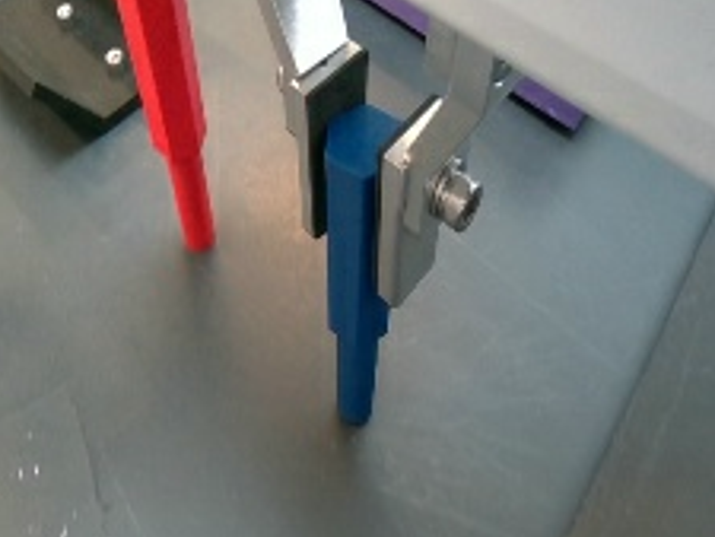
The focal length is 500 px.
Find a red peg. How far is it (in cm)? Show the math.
Location: (166, 103)
Edges: (140, 101), (199, 91)
Apparent size = √((199 - 140)² + (101 - 91)²) = 60 px
Real size ≈ 2.2 cm
Depth = focal length · real size / apparent size = 500 · 2.2 / 60 = 18.3 cm
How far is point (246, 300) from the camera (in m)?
0.230
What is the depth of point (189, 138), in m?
0.197
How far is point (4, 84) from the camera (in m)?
0.287
